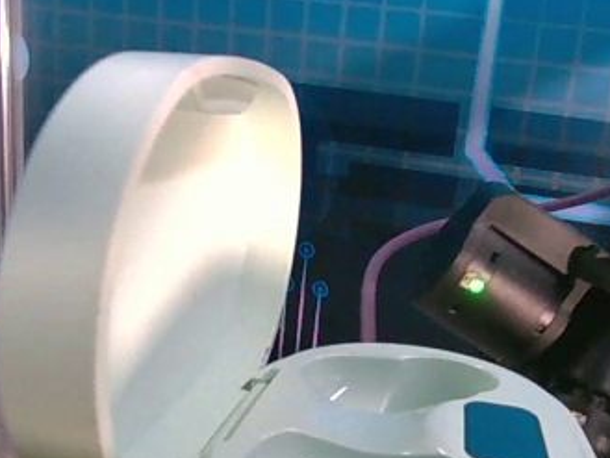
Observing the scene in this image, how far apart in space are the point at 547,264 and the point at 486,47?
1.336ft

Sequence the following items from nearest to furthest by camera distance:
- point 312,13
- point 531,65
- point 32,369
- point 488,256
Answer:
point 32,369, point 488,256, point 531,65, point 312,13

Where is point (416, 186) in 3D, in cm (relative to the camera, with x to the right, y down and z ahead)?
(11.0, -4.2, 70.4)

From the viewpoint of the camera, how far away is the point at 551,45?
0.644m

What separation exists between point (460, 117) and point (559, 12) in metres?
0.129

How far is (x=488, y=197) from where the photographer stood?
0.308m

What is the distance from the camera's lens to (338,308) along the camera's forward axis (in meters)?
0.752

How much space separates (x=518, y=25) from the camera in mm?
649

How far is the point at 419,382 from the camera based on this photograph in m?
0.085

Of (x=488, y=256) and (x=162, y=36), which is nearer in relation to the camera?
(x=488, y=256)

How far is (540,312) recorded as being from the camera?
300 millimetres

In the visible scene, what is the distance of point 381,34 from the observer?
686 mm

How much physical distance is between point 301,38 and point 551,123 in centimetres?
25.2

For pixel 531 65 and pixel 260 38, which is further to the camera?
pixel 260 38

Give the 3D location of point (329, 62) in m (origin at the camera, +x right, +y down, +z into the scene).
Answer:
(0.025, -0.160, 0.705)

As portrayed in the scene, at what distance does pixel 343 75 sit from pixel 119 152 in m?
0.661

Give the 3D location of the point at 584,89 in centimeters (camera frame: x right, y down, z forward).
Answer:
(25.7, -12.8, 64.3)

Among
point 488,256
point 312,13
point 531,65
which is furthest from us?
point 312,13

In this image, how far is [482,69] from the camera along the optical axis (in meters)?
0.665

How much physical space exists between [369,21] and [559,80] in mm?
185

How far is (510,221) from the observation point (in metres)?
0.300

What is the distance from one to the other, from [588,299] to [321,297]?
45.3 centimetres
